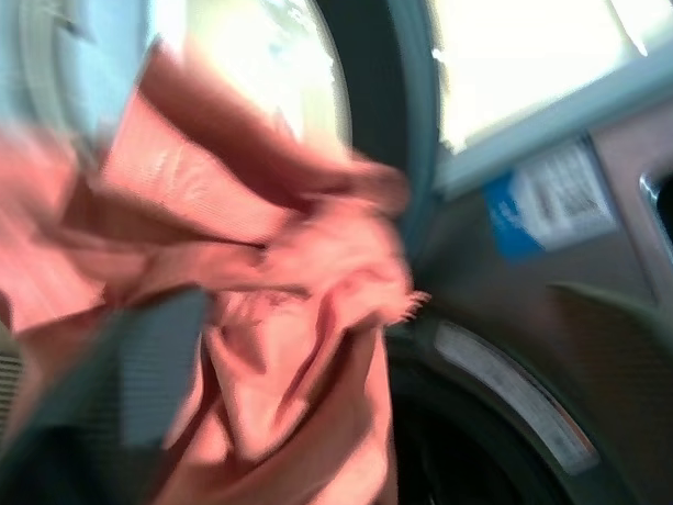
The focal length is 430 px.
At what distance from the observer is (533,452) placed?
0.263 meters

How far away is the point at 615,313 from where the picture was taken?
0.091 m

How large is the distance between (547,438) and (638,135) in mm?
186

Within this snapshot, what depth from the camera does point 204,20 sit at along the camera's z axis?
253mm

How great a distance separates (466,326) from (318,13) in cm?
22.1

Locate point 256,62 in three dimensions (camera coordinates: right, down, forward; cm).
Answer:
(-4.6, -10.8, 24.3)

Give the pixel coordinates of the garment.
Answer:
[301, 262]

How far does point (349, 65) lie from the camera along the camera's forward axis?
237mm

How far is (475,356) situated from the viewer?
29.8 cm

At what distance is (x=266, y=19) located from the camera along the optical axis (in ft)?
0.789

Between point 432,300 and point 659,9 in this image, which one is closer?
point 659,9

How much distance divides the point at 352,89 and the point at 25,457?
23.3 centimetres

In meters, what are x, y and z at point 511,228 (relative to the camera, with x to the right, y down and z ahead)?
(0.118, -0.016, 0.292)

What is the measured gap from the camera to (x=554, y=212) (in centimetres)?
27.6

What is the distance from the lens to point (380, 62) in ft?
0.760

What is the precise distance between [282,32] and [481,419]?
27.4cm

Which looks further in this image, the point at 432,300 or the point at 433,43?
the point at 432,300
